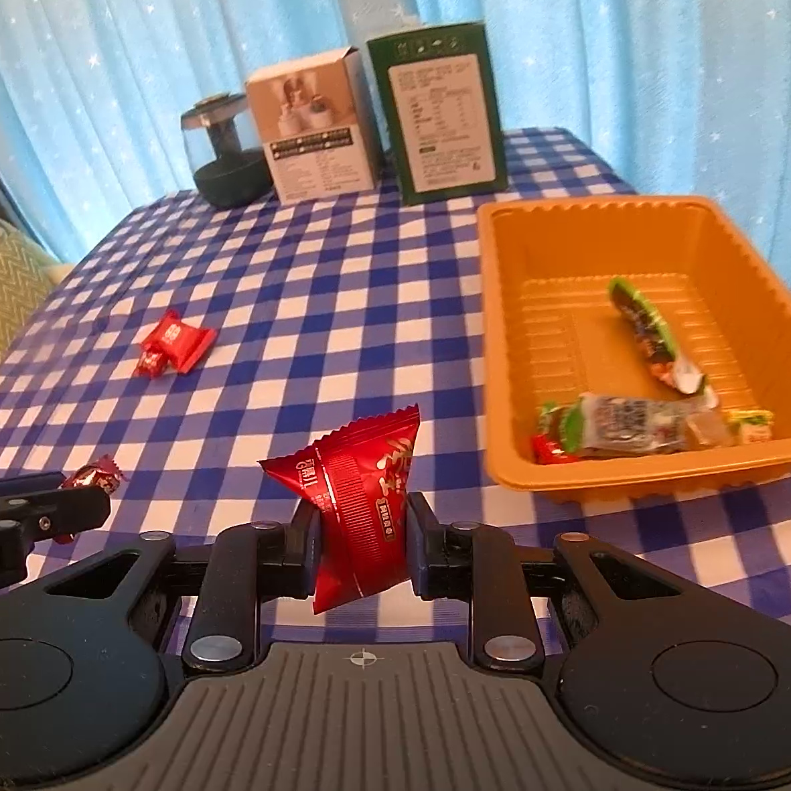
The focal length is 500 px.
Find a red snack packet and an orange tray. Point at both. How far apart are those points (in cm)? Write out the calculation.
Red snack packet: at (354, 471), depth ~ 13.0 cm
Orange tray: at (555, 339), depth ~ 35.0 cm
Difference across the image ~ 15.5 cm
Depth difference = 35.0 - 13.0 = 22.0 cm
Total distance = sqrt(difference across the image**2 + depth difference**2) = sqrt(15.5**2 + 22.0**2) = 26.9 cm
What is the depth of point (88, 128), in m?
1.02
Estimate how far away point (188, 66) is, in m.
0.84
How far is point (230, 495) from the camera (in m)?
0.32
